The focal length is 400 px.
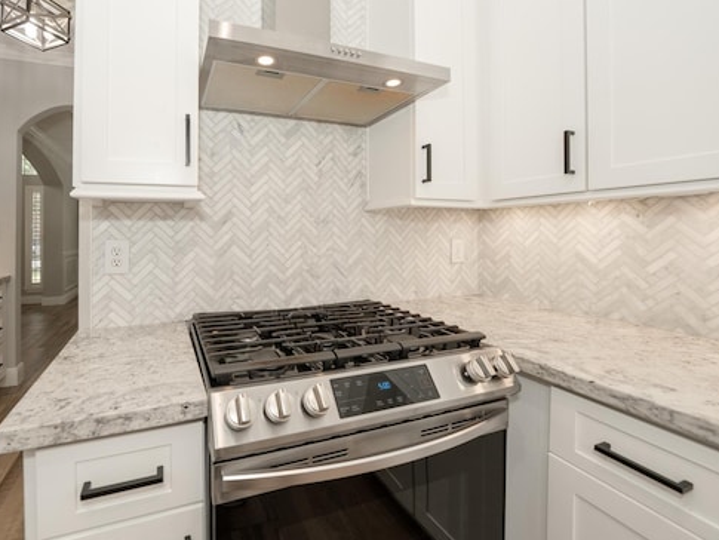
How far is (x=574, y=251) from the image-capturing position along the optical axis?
1726 mm

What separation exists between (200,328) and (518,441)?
993mm

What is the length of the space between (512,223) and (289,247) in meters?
1.06

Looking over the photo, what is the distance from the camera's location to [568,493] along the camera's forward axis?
1049mm

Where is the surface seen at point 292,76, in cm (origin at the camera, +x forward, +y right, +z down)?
(127, -22, -63)

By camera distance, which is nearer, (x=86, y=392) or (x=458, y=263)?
(x=86, y=392)

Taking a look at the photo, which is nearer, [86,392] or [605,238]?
[86,392]

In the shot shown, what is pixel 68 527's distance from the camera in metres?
0.70

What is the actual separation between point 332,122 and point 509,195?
2.65 ft

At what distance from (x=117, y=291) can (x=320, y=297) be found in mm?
817

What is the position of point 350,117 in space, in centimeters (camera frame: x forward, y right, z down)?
(174, -5, -66)

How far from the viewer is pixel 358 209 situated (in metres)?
1.86

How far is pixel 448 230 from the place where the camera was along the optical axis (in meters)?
2.08

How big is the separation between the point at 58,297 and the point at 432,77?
324 inches

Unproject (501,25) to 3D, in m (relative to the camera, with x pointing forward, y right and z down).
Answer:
(1.65, 0.55, -0.97)

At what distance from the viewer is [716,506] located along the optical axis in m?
0.81

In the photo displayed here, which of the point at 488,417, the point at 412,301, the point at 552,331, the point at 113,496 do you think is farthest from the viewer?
the point at 412,301

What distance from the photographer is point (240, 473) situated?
77cm

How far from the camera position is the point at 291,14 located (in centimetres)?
137

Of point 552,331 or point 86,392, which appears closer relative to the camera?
point 86,392

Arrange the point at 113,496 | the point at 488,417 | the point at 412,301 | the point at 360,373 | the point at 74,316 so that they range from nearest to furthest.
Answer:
the point at 113,496 < the point at 360,373 < the point at 488,417 < the point at 412,301 < the point at 74,316

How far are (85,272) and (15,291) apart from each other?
269 cm

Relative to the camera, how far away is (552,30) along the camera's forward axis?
1.47 m
